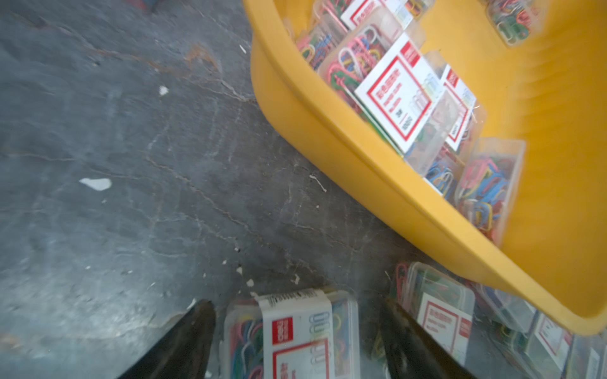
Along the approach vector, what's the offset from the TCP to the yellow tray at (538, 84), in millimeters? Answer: The yellow tray at (538, 84) is 162 millimeters ahead.
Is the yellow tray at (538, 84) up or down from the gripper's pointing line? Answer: Shift up.
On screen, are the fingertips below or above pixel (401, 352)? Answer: The fingertips appear above pixel (401, 352) in the photo.
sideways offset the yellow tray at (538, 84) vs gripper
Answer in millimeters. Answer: Probably 229 millimeters to the right.
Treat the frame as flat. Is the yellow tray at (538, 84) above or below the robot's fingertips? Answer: In the frame, the yellow tray at (538, 84) is above the robot's fingertips.
